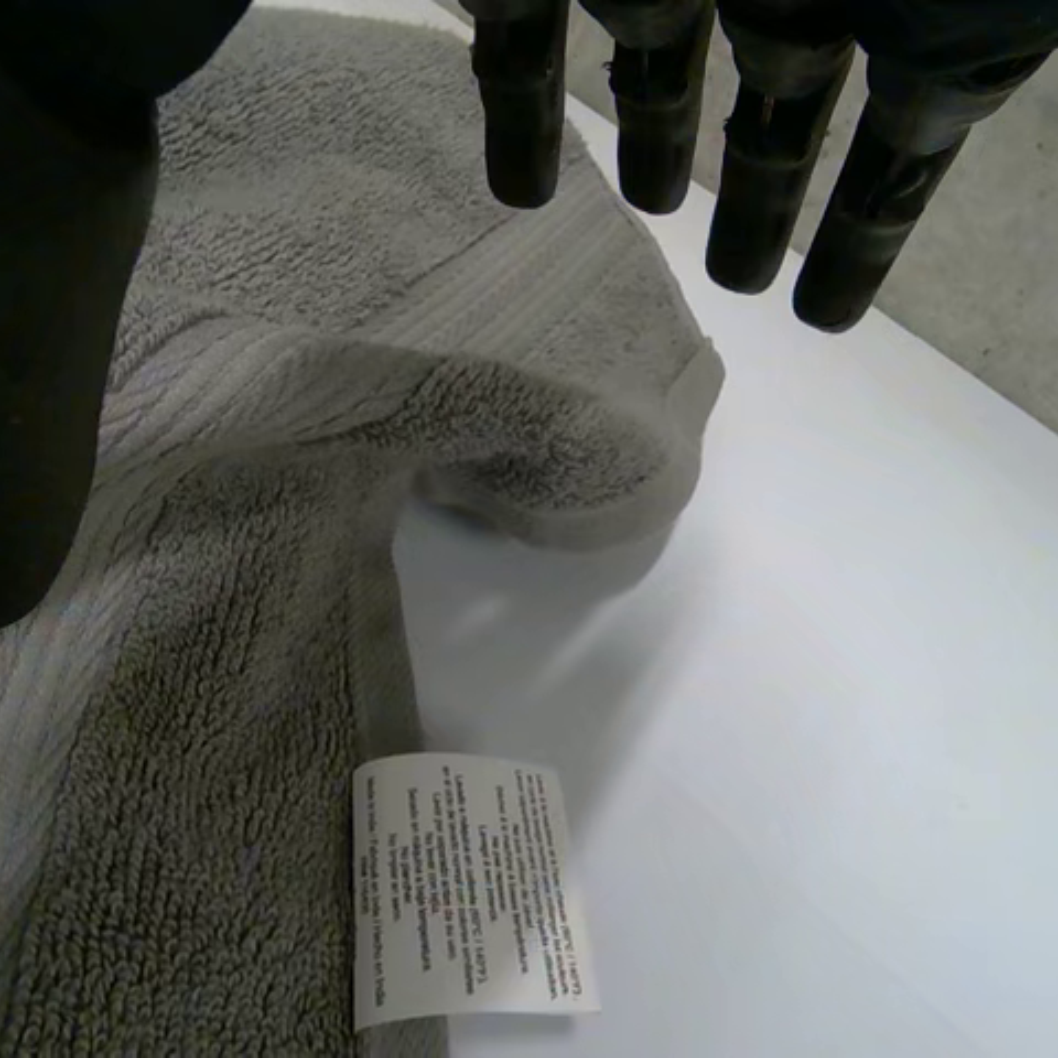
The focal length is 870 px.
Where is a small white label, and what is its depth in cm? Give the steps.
Location: (472, 926)
Opposite edges: (458, 753), (476, 1011)
Size in pixels = sqrt((476 - 458)^2 + (1011 - 753)^2) = 259 px
Real size: about 4.5 cm
Depth = focal length * real size / size in pixels = 870 * 4.5 / 259 = 15.1 cm
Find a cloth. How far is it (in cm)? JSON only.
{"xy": [69, 838], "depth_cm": 13.8}
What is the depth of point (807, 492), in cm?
35.5
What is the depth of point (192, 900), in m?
0.14
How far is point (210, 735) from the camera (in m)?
0.16
